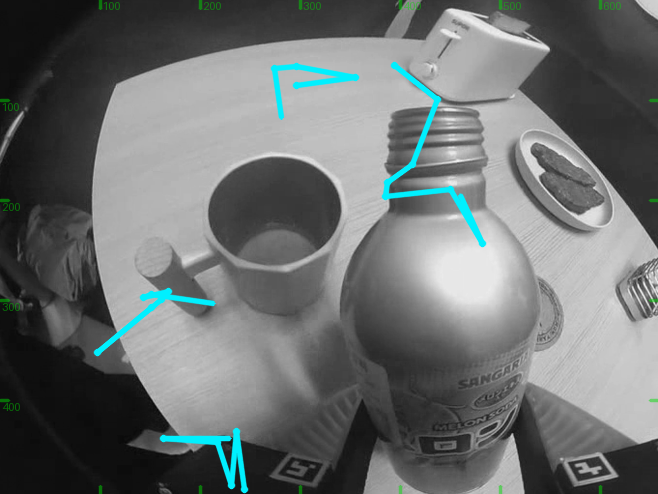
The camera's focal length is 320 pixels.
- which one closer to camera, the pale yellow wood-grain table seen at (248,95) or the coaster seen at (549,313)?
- The coaster.
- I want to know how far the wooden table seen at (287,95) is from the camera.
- 41.8 centimeters.
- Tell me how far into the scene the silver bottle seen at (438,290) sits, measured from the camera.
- 6.8 centimeters.
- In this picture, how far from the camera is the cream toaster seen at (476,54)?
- 34.7 centimeters.
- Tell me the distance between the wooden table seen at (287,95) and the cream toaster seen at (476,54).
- 28.2 centimeters.
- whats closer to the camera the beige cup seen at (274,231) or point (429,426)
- Point (429,426).
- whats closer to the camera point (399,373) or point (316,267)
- Point (399,373).
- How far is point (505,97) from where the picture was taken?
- 48.0 centimeters.
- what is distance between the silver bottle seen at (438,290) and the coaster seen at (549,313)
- 28.2 centimeters.
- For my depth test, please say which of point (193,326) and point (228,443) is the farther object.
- Point (193,326).
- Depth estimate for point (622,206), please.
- 38.0 centimeters.
